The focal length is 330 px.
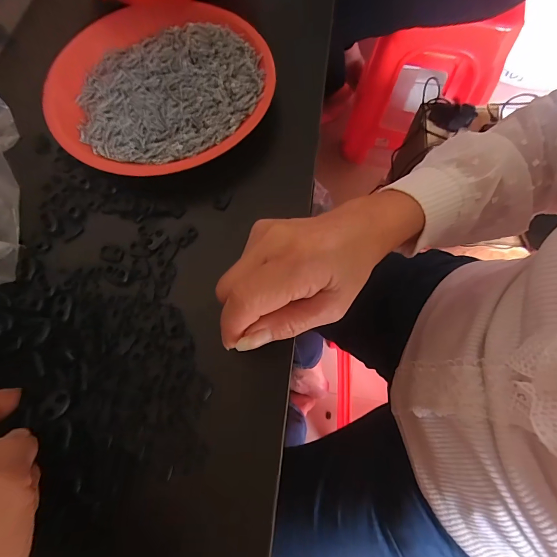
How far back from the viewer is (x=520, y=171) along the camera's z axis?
26.4cm

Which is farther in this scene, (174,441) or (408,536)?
(408,536)

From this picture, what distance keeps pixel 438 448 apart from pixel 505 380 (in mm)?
93

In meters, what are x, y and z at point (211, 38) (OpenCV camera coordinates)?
(-0.060, -0.215, 0.299)

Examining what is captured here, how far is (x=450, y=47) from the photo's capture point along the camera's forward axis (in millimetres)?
813

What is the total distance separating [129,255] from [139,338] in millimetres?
70

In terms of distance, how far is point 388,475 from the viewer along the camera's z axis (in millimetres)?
385

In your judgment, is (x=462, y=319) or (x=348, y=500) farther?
(x=348, y=500)

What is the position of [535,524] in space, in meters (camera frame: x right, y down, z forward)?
(0.184, 0.176, 0.235)

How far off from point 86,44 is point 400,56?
78.8 centimetres

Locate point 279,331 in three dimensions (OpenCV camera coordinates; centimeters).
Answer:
(0.1, 3.2, 20.2)

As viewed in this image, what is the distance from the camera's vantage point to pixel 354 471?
0.400m

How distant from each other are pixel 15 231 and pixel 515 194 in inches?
16.00

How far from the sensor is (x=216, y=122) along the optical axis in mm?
281

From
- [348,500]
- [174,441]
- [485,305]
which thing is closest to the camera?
[174,441]

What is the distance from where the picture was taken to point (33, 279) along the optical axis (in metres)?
0.255

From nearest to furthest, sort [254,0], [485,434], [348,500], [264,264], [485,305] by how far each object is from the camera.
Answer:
[264,264], [485,434], [485,305], [348,500], [254,0]

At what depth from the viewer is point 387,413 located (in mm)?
464

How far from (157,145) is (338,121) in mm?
1067

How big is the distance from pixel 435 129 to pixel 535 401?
22.88 inches

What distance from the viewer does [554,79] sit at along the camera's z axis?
120.3 cm

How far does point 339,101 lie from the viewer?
1.158 meters

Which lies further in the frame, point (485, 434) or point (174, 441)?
point (485, 434)
